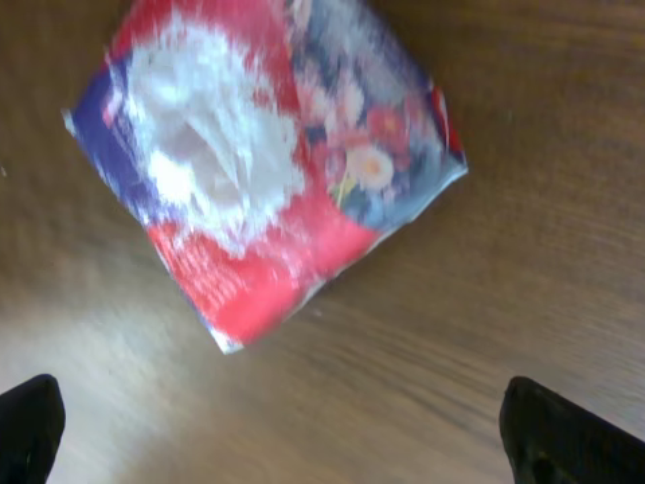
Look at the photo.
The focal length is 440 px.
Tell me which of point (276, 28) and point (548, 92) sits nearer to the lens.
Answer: point (276, 28)
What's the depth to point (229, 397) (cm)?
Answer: roughly 25.3 cm
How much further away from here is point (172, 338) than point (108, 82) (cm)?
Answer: roughly 9.5 cm
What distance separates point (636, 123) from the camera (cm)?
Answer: roughly 16.1 cm
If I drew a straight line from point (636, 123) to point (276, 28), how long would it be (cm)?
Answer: roughly 12.8 cm
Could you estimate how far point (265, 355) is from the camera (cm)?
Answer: roughly 23.8 cm
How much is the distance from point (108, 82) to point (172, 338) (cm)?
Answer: roughly 15.6 cm
